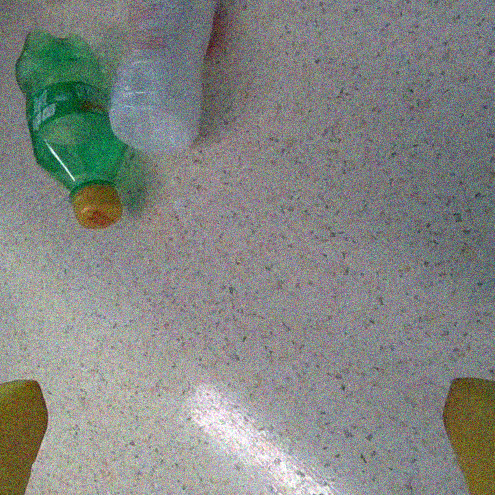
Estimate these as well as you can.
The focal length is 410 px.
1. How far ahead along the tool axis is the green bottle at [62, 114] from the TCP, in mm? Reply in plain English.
About 201 millimeters.
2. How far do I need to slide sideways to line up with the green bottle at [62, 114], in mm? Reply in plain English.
115 millimeters left to line up with the green bottle at [62, 114].
